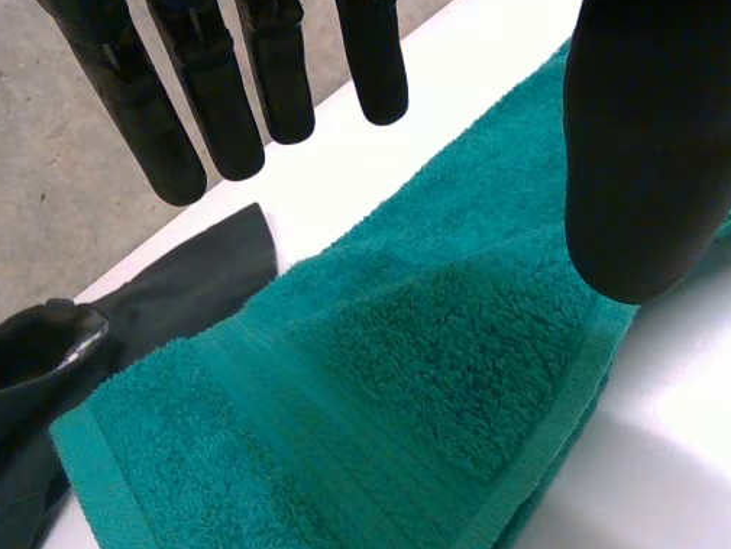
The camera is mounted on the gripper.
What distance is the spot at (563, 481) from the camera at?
0.152 meters from the camera.

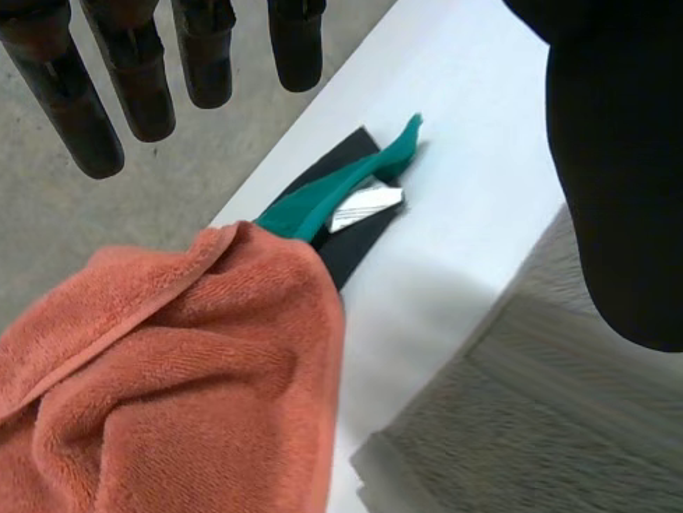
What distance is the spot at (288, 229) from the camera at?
0.357 meters from the camera.

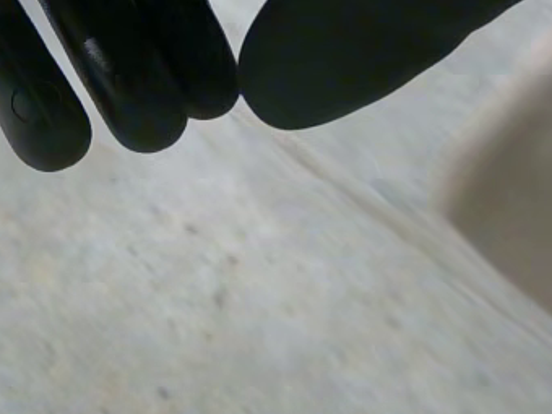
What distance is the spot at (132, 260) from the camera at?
0.691 meters from the camera.

